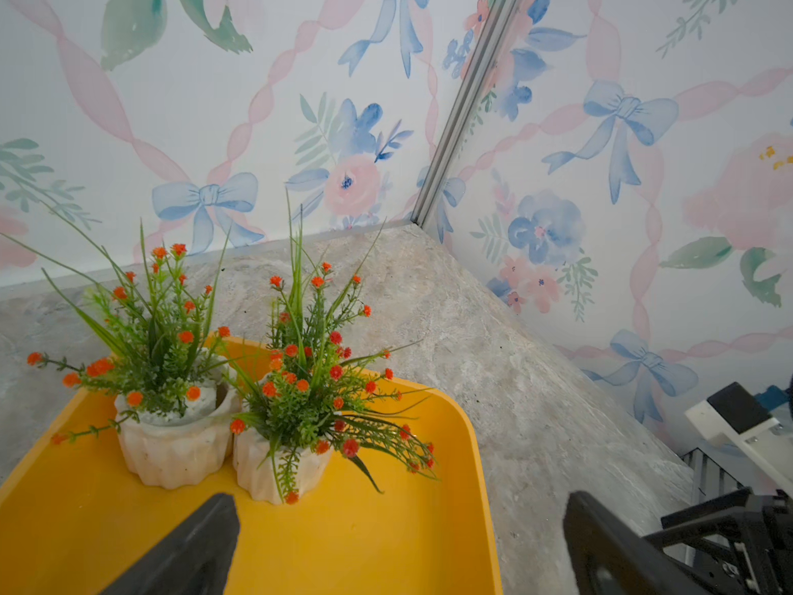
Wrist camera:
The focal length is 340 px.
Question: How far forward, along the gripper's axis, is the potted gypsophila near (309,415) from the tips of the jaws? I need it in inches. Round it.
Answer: 5 inches

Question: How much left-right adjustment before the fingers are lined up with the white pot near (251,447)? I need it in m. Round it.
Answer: left: 0.12 meters

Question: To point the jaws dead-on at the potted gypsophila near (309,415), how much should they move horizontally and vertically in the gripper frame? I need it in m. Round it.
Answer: left: 0.07 meters; down: 0.09 meters

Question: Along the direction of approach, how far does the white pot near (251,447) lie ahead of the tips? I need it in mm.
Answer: 139 millimeters

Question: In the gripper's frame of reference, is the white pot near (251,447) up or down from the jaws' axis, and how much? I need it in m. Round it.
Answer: down: 0.13 meters

